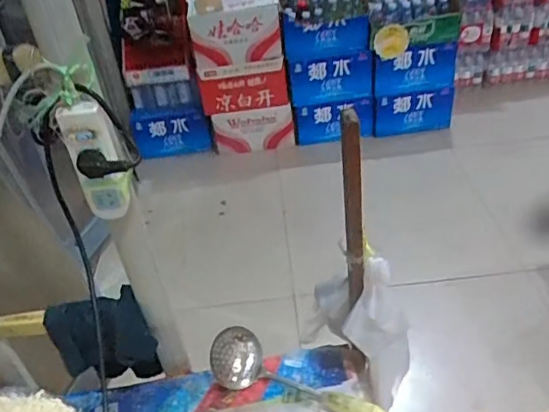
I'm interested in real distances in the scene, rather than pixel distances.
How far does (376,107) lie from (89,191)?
1.935 m

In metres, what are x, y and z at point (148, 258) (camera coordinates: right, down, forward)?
(-0.203, 0.085, 0.840)

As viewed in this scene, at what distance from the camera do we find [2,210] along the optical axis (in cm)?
126.4

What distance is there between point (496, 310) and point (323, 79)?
1221 millimetres

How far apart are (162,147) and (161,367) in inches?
63.91

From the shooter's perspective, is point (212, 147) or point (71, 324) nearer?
point (71, 324)

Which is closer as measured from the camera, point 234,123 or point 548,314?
point 548,314

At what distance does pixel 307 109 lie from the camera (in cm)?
243.4

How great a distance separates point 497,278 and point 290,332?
2.431ft

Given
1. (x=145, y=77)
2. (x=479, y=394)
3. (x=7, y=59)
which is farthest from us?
(x=145, y=77)

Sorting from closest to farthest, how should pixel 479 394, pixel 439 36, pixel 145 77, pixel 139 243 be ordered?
pixel 139 243
pixel 479 394
pixel 145 77
pixel 439 36

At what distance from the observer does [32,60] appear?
2.054 ft

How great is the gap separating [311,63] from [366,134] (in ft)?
1.449

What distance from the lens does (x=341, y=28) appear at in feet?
7.489

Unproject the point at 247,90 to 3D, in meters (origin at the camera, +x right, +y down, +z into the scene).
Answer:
(-0.123, -0.519, 2.352)

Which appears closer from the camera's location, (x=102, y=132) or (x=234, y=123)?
(x=102, y=132)

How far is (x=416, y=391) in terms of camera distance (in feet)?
5.049

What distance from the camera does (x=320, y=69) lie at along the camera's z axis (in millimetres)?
2275

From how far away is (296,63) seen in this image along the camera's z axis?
2.314 m

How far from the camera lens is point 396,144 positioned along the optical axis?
2600mm

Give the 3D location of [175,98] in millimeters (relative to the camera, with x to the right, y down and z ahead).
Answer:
(-458, -499, 2424)

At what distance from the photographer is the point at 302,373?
3.200 ft

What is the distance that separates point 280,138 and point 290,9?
24.41 inches
